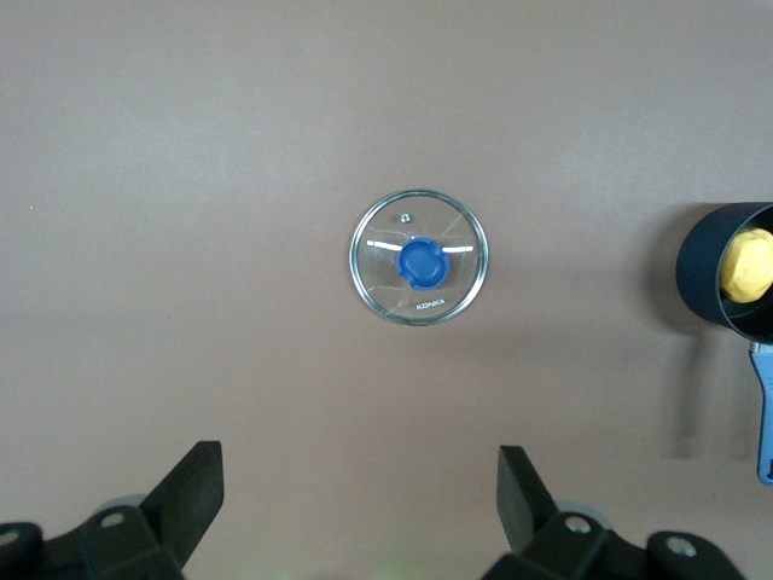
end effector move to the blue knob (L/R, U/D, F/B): right 4.9 cm, up 6.9 cm, forward 39.8 cm
